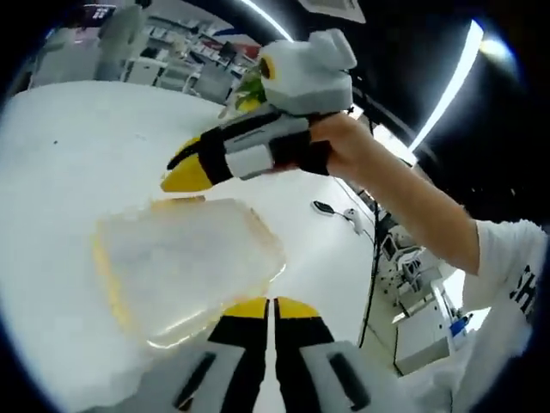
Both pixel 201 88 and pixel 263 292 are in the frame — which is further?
pixel 201 88

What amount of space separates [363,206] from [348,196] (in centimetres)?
16.4

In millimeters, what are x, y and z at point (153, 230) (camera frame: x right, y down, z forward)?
(-153, 22, 198)

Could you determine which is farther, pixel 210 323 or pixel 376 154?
pixel 210 323

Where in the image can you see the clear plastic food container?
[180, 263]

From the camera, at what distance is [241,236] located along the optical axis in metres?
0.29

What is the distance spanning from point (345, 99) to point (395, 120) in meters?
5.09

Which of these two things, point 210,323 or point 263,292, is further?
point 263,292

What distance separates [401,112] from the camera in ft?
9.97

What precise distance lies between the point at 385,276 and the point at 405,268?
0.32 meters

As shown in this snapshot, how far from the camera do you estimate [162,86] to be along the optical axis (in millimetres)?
1848

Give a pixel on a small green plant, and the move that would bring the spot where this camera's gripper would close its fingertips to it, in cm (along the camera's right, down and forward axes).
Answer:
(249,86), offset (-6.4, -43.3, 32.3)

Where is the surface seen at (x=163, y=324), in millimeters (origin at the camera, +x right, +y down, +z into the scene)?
(-107, 110, 130)

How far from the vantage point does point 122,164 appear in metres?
0.22

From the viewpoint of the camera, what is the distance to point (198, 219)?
0.26 m

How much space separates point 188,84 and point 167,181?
3.04 metres

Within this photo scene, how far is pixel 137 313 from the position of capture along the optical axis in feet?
0.39

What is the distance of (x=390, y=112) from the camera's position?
333.4 centimetres

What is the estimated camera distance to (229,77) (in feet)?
6.49
